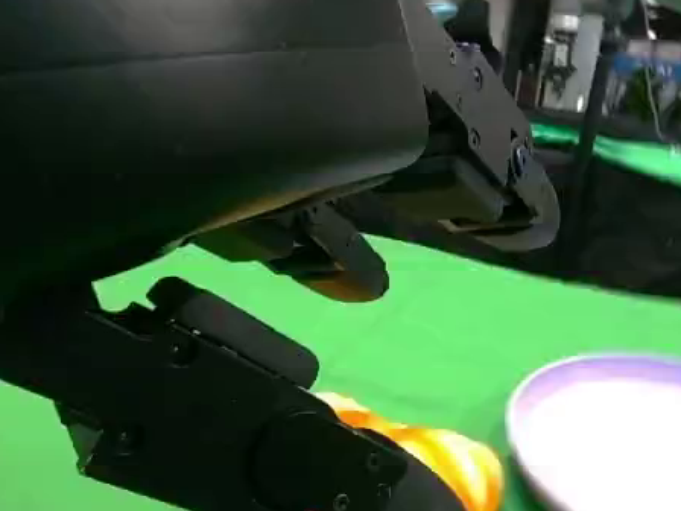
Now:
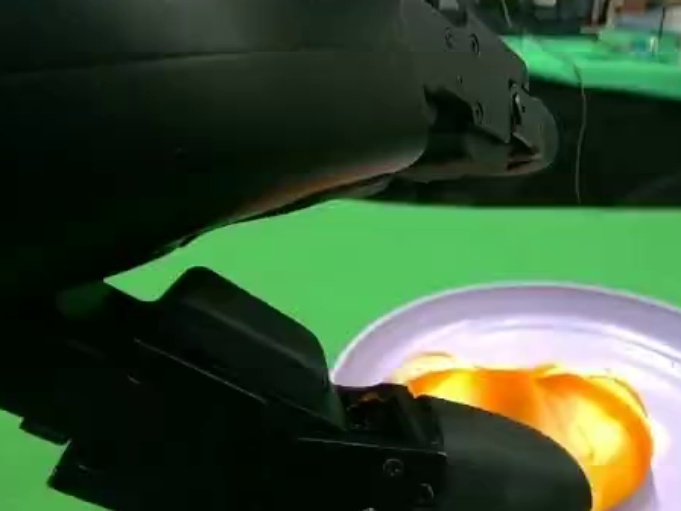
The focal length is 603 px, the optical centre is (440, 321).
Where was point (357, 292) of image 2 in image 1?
[517, 345]
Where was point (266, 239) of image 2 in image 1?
[437, 289]
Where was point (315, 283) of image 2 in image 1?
[481, 331]
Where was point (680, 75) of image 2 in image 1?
out of view
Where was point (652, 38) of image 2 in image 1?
out of view
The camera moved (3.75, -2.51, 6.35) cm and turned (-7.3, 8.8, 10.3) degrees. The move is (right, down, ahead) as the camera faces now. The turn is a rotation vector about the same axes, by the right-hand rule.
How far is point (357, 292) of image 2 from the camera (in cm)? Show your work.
Same point in image 1: (517, 345)
Lens distortion: small
With the camera's turn undone = (517, 345) rotated by (7.3, -8.8, -10.3) degrees = (421, 263)
Disparity in x = 421 - 357 = 64 px
Pixels from centre = 421 - 440 = -19 px
Depth = (focal length · move right - pixels from centre · move ahead) / disparity = (603 · 3.75 - (-19) · 6.35) / 64 = (2261.25 - (-120.65)) / 64 = 2381.9 / 64 = 37.2 cm
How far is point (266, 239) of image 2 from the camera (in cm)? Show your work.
Same point in image 1: (437, 289)
Lens distortion: small
With the camera's turn undone = (437, 289) rotated by (7.3, -8.8, -10.3) degrees = (330, 220)
Disparity in x = 330 - 266 = 64 px
Pixels from centre = 330 - 440 = -110 px
Depth = (focal length · move right - pixels from centre · move ahead) / disparity = (603 · 3.75 - (-110) · 6.35) / 64 = (2261.25 - (-698.5)) / 64 = 2959.75 / 64 = 46.2 cm
